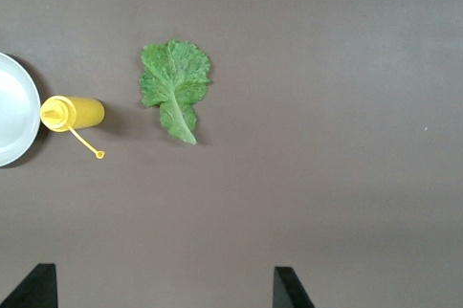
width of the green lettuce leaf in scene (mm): 107
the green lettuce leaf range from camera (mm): 594
